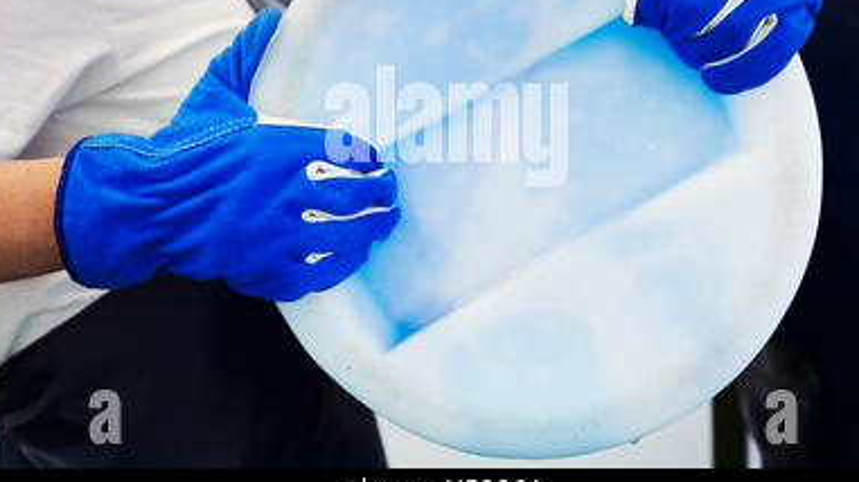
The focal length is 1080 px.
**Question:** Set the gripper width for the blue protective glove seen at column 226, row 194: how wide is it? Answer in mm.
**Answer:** 130 mm, roughly.

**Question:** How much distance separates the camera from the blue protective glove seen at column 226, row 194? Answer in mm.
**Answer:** Estimated at 603 mm.

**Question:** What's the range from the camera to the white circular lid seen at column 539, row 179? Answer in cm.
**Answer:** About 66.4 cm from the camera.

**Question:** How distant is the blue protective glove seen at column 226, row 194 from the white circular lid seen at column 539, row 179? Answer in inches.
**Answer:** It's about 7.5 in.

